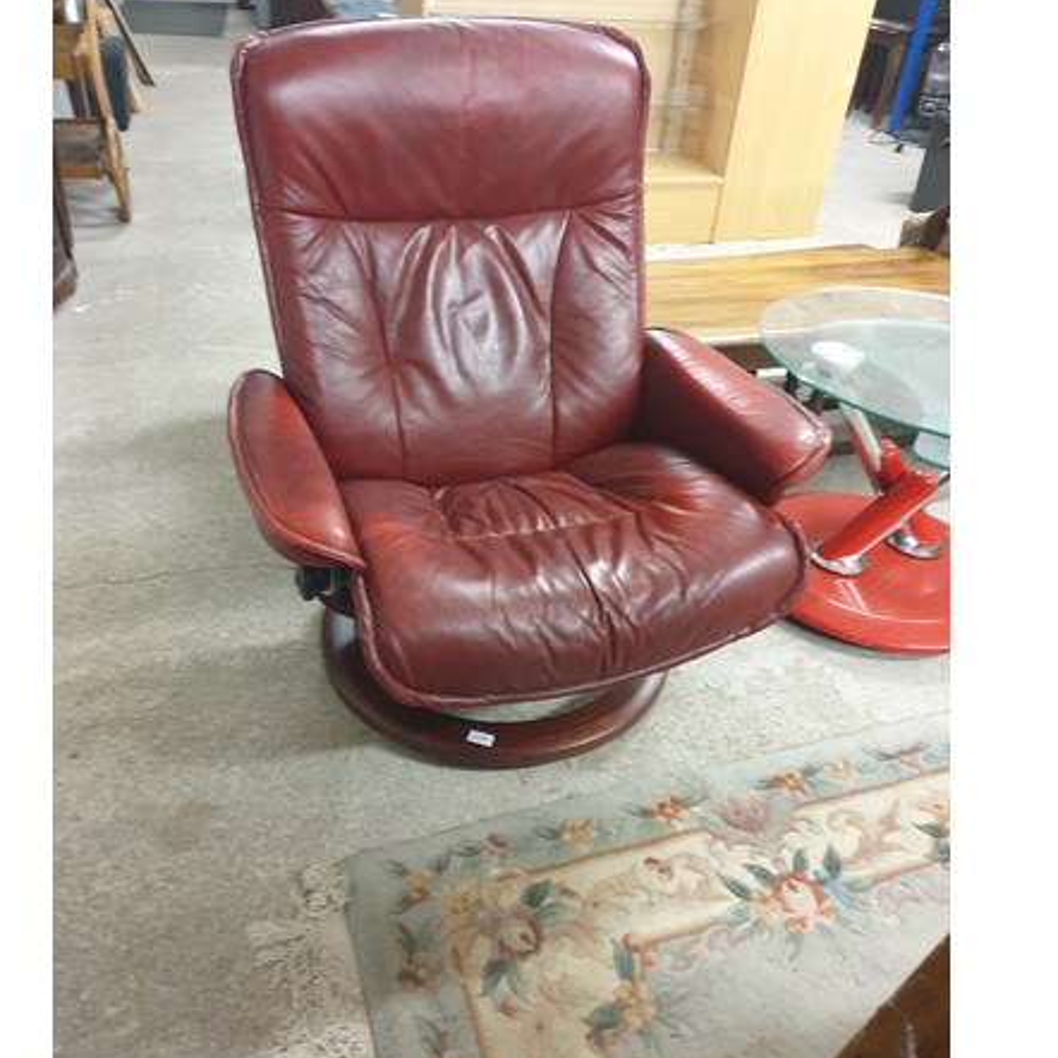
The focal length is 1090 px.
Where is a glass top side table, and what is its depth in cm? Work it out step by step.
Pixel: (889, 523)
Opposite edges: (860, 288), (889, 647)
Size in the image = √((889 - 860)² + (647 - 288)²) = 360 px
Actual size ≈ 56.5 cm
Distance from the camera = focal length · actual size / size in the image = 1090 · 56.5 / 360 = 171.1 cm
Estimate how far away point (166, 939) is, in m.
1.257
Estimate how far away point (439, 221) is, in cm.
149.7
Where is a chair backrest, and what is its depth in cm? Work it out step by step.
Pixel: (448, 235)
Opposite edges: (400, 20), (501, 470)
Size in the image = √((501 - 400)² + (470 - 20)²) = 461 px
Actual size ≈ 62.6 cm
Distance from the camera = focal length · actual size / size in the image = 1090 · 62.6 / 461 = 148.0 cm
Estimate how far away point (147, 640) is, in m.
1.608
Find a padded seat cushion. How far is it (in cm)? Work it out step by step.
Pixel: (561, 578)
Opposite edges: (355, 602), (800, 549)
Size in the image = √((800 - 355)² + (602 - 549)²) = 448 px
Actual size ≈ 53.2 cm
Distance from the camera = focal length · actual size / size in the image = 1090 · 53.2 / 448 = 129.4 cm
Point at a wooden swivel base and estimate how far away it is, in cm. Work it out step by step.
Pixel: (479, 731)
Opposite edges: (333, 688), (621, 733)
Size in the image = √((621 - 333)² + (733 - 688)²) = 291 px
Actual size ≈ 39.0 cm
Distance from the camera = focal length · actual size / size in the image = 1090 · 39.0 / 291 = 146.1 cm
